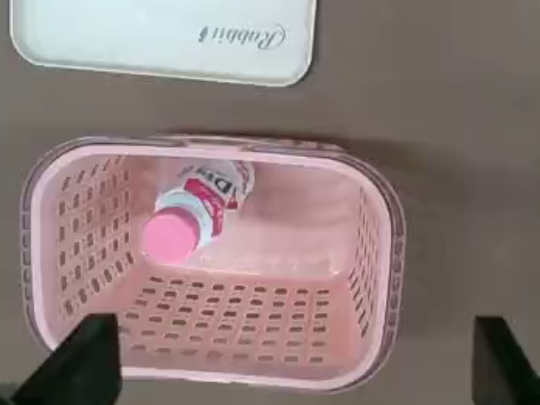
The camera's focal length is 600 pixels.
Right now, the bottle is 0.312 meters from the gripper tips.
